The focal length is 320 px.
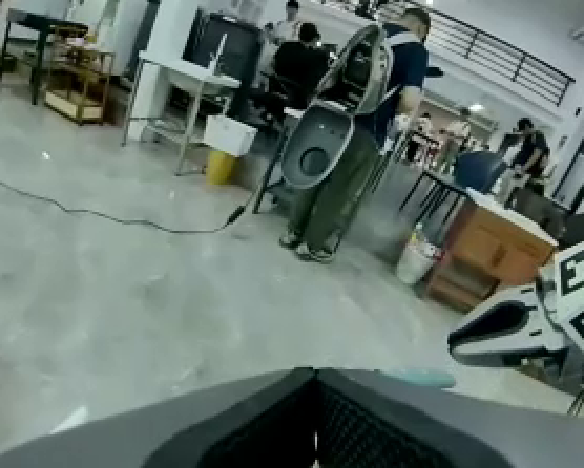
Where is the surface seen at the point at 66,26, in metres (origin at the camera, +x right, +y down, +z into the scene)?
(-2.142, -1.910, 2.290)

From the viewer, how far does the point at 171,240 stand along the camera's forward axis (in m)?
1.62

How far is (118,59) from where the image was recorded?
280.3 centimetres

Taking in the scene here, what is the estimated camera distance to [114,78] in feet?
9.17

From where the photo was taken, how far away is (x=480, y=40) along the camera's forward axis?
5578mm

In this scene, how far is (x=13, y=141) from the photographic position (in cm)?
179.9

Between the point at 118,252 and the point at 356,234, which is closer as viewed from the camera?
the point at 118,252

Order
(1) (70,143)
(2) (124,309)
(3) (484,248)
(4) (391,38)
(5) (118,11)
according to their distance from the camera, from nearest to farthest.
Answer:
(2) (124,309) < (4) (391,38) < (3) (484,248) < (1) (70,143) < (5) (118,11)

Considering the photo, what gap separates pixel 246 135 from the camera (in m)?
2.27

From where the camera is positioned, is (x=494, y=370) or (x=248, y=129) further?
(x=248, y=129)

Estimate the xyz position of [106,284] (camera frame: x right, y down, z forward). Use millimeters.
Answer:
(-749, 208, 1187)

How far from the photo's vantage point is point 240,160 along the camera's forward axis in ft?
9.10

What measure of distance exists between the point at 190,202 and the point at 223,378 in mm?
1314

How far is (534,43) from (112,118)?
8.03 m

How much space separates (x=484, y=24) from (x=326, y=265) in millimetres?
7048

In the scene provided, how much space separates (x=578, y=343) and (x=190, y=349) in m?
1.12

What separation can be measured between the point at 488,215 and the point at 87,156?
2749 millimetres

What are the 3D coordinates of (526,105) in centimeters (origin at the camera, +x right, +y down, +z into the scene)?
(516.1, -279.9, 568.7)

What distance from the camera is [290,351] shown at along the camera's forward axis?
1.27 m

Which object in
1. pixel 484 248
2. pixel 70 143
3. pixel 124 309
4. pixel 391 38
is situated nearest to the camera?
pixel 124 309

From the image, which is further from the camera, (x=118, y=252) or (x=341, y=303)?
(x=341, y=303)

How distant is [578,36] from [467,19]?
8.460 feet

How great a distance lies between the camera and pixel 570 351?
22.7 cm
